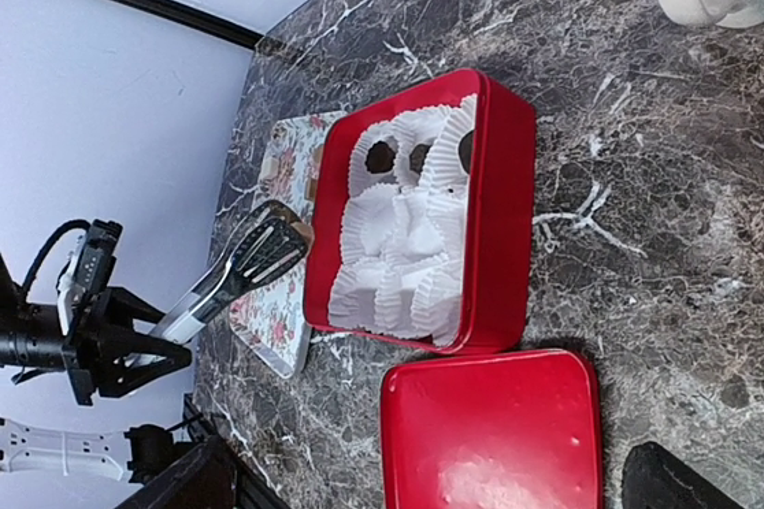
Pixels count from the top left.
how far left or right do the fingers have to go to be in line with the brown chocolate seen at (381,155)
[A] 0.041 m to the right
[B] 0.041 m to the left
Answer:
B
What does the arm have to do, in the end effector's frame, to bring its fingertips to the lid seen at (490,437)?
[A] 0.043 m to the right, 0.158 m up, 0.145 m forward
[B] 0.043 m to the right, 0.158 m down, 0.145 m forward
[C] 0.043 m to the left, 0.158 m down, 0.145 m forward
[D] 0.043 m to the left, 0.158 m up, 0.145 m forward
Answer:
B
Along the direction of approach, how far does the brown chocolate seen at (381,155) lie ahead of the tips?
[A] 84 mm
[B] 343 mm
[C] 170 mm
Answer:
B
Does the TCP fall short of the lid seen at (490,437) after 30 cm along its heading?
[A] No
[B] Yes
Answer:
A
